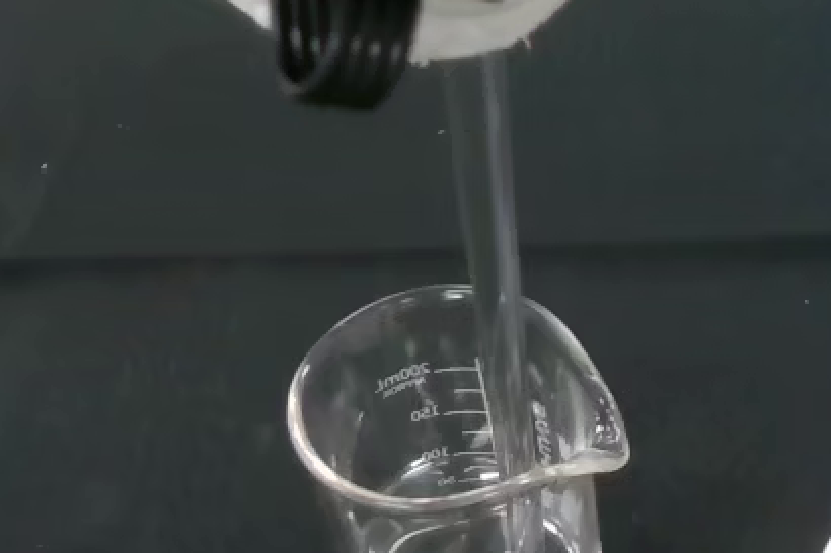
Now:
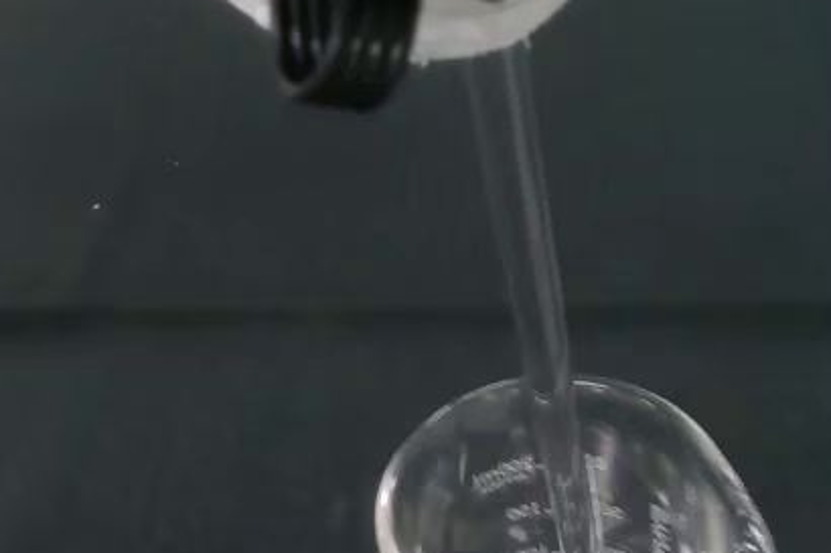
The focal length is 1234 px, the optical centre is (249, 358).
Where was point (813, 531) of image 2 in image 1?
[690, 436]
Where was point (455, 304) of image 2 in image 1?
[378, 247]
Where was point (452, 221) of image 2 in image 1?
[377, 173]
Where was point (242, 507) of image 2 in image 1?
[181, 433]
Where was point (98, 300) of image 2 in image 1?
[47, 252]
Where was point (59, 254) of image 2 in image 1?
[10, 210]
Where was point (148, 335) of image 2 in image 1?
[95, 282]
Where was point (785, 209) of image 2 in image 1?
[677, 156]
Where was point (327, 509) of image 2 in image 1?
[259, 432]
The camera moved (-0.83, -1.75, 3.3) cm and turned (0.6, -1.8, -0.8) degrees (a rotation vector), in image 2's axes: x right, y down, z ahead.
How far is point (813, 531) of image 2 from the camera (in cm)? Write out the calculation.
In image 1: (690, 436)
Lens distortion: small
Without the rotation = (690, 436) rotated by (-0.6, 1.8, 0.8) degrees = (733, 456)
Disparity in x = 733 − 813 = -80 px
Pixels from centre = 733 − 249 = 484 px
Depth = (focal length × move right − pixels from centre × move ahead) ÷ disparity = (1234 × (-0.83) − 484 × 3.3) ÷ (-80) = (-1024.22 − 1597.2) ÷ (-80) = -2621.42 ÷ (-80) = 32.8 cm
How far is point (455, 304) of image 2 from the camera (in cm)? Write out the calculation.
In image 1: (378, 247)
Lens distortion: small
Without the rotation = (378, 247) rotated by (-0.6, 1.8, 0.8) degrees = (419, 262)
Disparity in y = 262 − 304 = -42 px
Pixels from centre = 262 − 358 = -96 px
Depth = (focal length × move down − pixels from centre × move ahead) ÷ disparity = (1234 × (-1.75) − (-96) × 3.3) ÷ (-42) = (-2159.5 − (-316.8)) ÷ (-42) = -1842.7 ÷ (-42) = 43.9 cm
